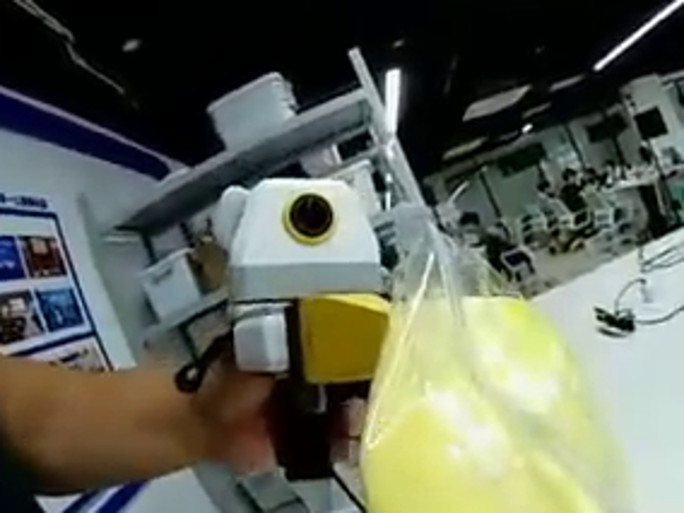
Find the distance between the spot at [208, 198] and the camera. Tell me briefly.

The depth is 2.70 m.

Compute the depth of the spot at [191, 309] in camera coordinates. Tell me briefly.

Its depth is about 2.26 m.

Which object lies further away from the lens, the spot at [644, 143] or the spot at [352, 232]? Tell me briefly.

The spot at [644, 143], it's more distant.

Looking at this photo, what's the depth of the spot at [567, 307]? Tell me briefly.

It's roughly 1.28 m from the lens.

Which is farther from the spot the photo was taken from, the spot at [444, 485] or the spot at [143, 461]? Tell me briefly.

The spot at [143, 461].

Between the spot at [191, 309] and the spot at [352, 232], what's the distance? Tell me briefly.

They're about 2.15 m apart.

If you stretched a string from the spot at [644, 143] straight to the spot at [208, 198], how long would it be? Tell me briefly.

Somewhere around 4.54 m.

